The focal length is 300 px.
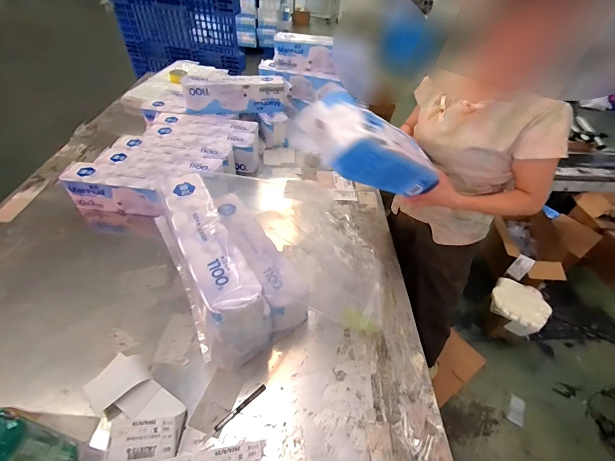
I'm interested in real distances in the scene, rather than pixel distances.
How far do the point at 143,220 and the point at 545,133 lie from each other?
125.8cm

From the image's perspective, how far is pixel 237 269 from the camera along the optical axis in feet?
2.02

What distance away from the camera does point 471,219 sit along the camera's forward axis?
3.101 ft

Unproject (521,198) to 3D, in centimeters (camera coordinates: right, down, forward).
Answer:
(58.4, -8.8, 81.1)

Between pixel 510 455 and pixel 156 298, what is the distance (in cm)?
164.3

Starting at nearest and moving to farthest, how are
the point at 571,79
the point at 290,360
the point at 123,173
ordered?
the point at 290,360 < the point at 123,173 < the point at 571,79

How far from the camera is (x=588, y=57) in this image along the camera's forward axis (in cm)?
160.1

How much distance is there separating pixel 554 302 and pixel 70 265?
2.64 m

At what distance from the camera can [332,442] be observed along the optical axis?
63.5cm

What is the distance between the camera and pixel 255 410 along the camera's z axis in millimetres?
668

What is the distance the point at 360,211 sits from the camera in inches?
46.59

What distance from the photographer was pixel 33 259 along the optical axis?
860 mm

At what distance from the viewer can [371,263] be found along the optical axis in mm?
953

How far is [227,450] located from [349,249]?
2.079 ft

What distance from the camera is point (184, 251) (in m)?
0.64

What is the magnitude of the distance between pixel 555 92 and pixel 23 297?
2.62 m

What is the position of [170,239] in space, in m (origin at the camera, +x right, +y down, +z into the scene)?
(-0.371, 0.024, 0.806)

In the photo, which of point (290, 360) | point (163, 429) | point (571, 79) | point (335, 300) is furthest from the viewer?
point (571, 79)

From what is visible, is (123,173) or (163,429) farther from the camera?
(123,173)

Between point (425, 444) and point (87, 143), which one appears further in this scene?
point (87, 143)

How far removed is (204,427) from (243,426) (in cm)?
8.2

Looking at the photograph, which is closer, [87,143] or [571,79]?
[87,143]

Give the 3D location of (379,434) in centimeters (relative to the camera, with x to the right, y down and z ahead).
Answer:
(15.7, 44.5, 65.1)
